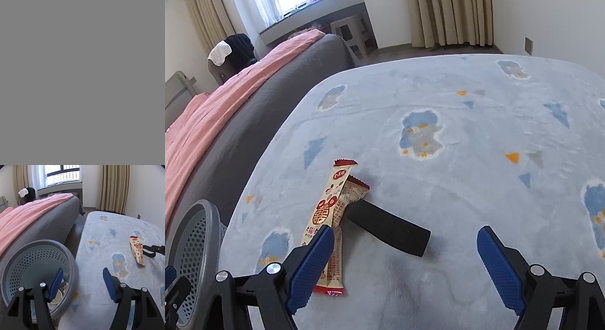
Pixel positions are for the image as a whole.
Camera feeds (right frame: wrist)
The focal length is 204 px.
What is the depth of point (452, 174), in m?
0.190
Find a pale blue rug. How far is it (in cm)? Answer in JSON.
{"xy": [472, 150], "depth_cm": 20.3}
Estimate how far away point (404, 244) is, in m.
0.127
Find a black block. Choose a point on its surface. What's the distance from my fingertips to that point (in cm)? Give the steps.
Where the fingertips would meet: pixel (407, 229), depth ≈ 12.9 cm
Black block: pixel (389, 226), depth ≈ 13.2 cm
Ahead = object depth - fingertip depth = 13.2 - 12.9 = 0.3 cm
Right of the fingertips ≈ -1.3 cm
Down from the fingertips ≈ -0.1 cm
Straight-line distance = √(ahead² + right² + down²) = √(0.3² + (-1.3)² + (-0.1)²) = 1.3 cm
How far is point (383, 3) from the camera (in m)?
1.291
